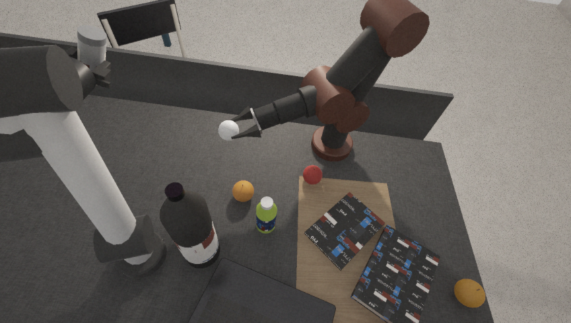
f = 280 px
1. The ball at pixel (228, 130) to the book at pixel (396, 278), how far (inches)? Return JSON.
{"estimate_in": 21.9}
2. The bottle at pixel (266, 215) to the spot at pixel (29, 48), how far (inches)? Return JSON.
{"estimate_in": 20.2}
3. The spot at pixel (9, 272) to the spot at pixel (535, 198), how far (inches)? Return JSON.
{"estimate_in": 111.3}
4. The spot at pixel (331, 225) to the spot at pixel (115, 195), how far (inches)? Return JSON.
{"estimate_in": 20.9}
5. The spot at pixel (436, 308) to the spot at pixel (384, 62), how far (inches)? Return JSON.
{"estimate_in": 24.3}
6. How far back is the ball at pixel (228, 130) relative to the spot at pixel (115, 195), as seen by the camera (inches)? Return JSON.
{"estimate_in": 7.2}
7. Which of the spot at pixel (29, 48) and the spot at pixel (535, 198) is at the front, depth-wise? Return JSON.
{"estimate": "spot at pixel (29, 48)"}
